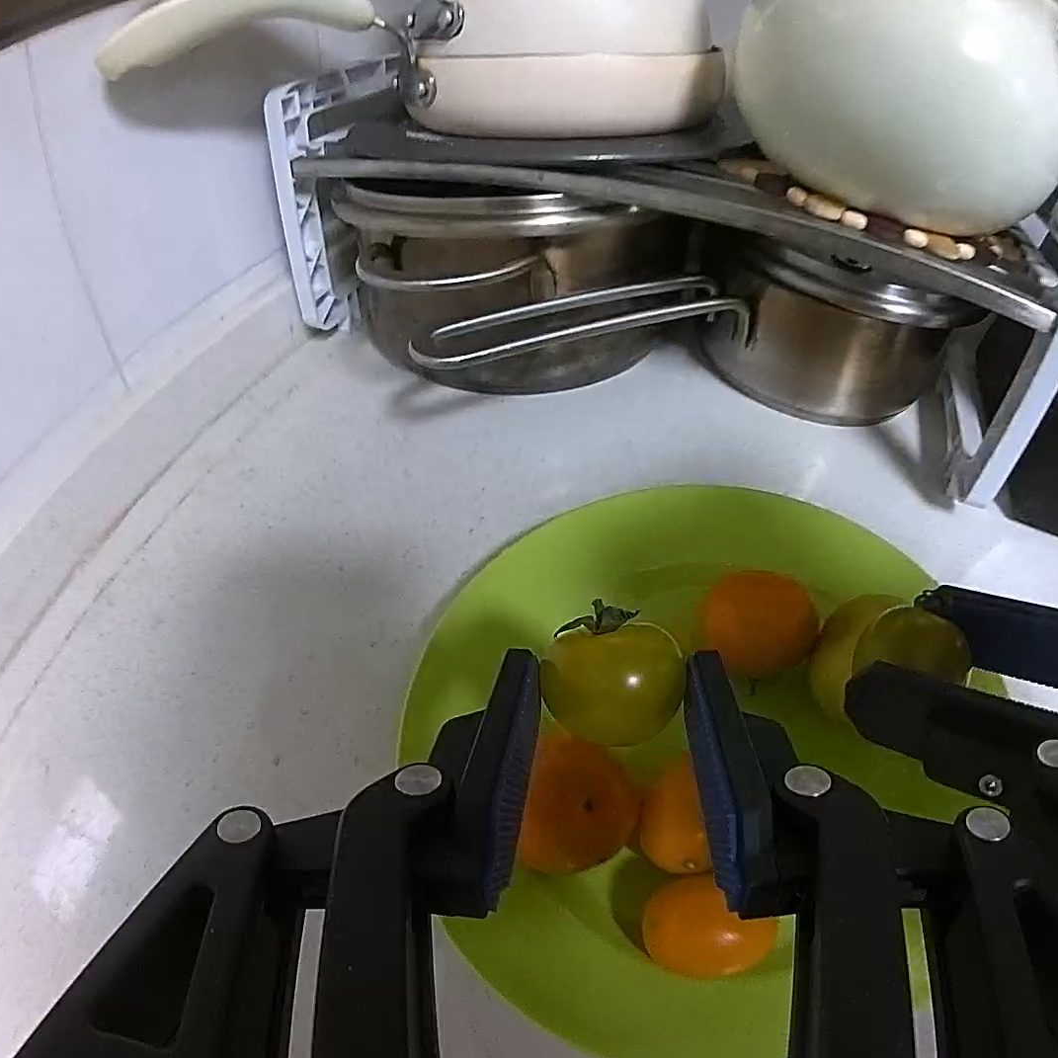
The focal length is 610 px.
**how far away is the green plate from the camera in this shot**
about 19.3 cm

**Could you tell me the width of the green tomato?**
about 2.9 cm

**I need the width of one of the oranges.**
about 4.1 cm

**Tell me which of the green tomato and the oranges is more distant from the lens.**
the oranges

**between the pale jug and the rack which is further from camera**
the rack

